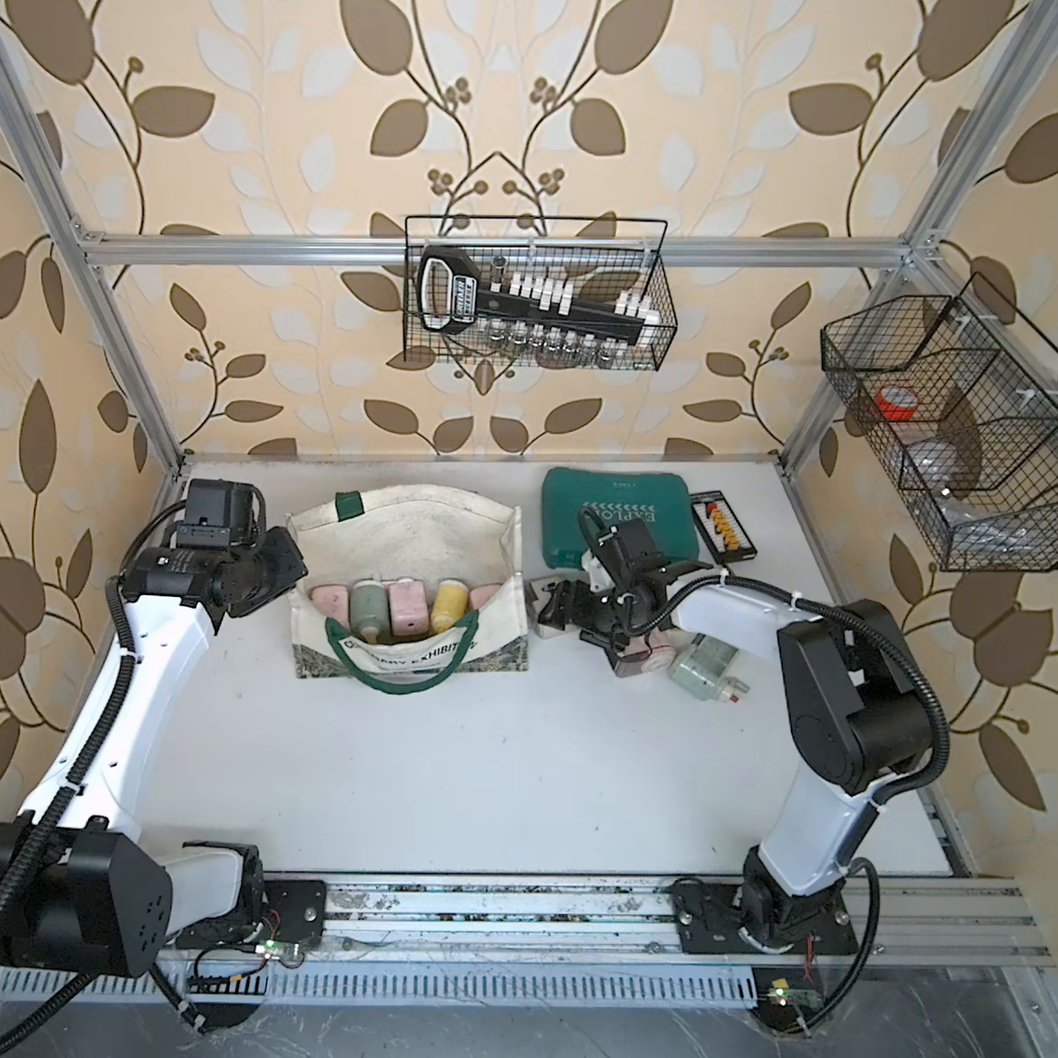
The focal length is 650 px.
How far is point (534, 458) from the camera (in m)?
1.247
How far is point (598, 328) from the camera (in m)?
0.856
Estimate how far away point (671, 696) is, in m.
0.921
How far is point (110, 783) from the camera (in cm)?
42.1
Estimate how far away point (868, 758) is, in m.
0.487
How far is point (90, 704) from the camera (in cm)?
46.1
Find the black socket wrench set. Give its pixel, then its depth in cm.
(508, 312), 86.5 cm
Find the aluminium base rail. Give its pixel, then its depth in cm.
(399, 917), 76.3 cm
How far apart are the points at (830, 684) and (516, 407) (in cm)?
76.2
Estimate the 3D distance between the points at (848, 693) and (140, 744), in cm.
52.4
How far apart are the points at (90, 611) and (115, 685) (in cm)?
59.8
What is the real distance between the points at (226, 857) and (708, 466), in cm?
101.4
